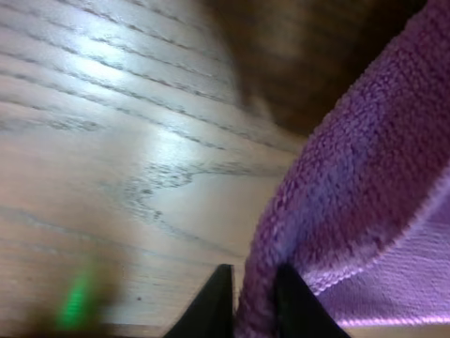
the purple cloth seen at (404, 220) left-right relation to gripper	right
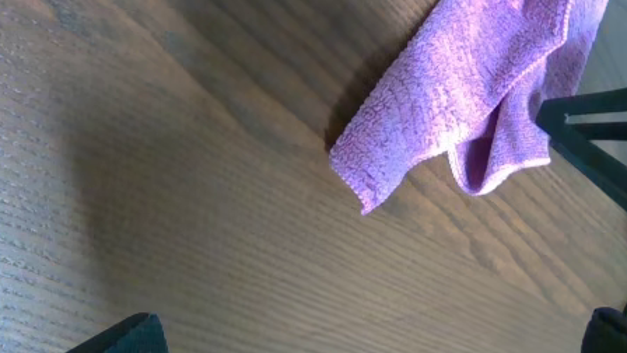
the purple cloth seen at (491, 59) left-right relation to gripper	right
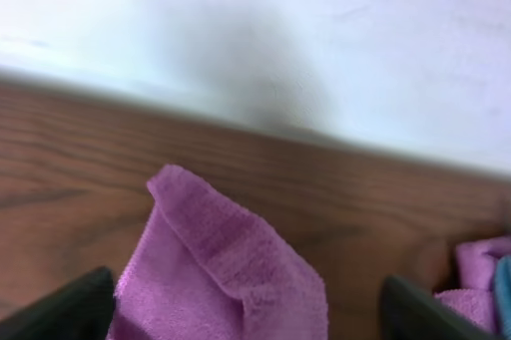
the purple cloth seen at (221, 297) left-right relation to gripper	left
